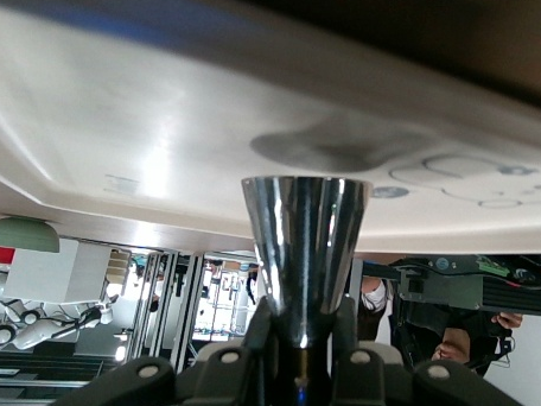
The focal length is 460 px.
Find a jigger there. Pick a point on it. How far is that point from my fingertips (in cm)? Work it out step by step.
Where the fingertips would meet: at (305, 341), depth ~ 16.4 cm
Jigger there: at (305, 219), depth ~ 12.4 cm
Ahead = object depth - fingertip depth = 12.4 - 16.4 = -4.0 cm
Right of the fingertips ~ 0.2 cm
Down from the fingertips ~ -4.8 cm
Total distance = sqrt(ahead**2 + right**2 + down**2) = sqrt((-4.0)**2 + 0.2**2 + (-4.8)**2) = 6.3 cm
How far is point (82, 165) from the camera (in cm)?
20.3
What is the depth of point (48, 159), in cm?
19.6
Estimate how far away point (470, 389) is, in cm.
10.3
